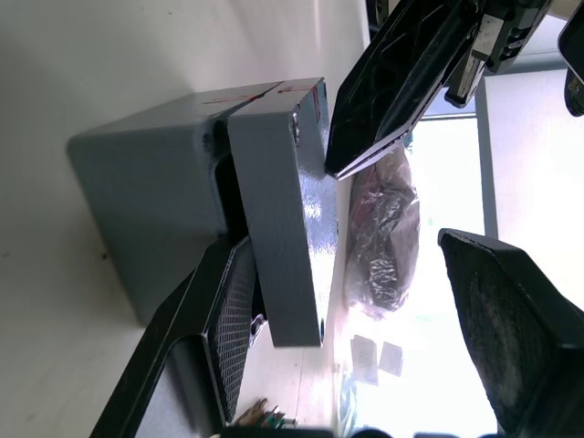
How much farther into the scene does point x=176, y=88 lie than the deeper grey plastic box @ x=151, y=195? In inches, please.
approximately 1.8 inches
Along the viewing direction, how far away is point x=152, y=169? In inches, please.
approximately 3.5 inches
Do you think point x=293, y=103 or point x=579, y=394 is closer to the camera?
point x=579, y=394
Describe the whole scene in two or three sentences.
A grey box with a separate, shallower grey piece against its open side rests on a pale surface, seen at a tilted angle. Black gripper parts reach in from the edges of the view, one with a textured pad near the box. Behind them are a crumpled clear plastic bag and a very bright, washed-out background.
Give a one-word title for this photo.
Gripper
How far from the camera would you say point x=434, y=20 is? In inches, please.
approximately 4.3 inches
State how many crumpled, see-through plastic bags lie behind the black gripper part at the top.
There is one crumpled, see-through plastic bag there.
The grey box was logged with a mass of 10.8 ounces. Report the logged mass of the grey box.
The logged mass of the grey box is 10.8 ounces.
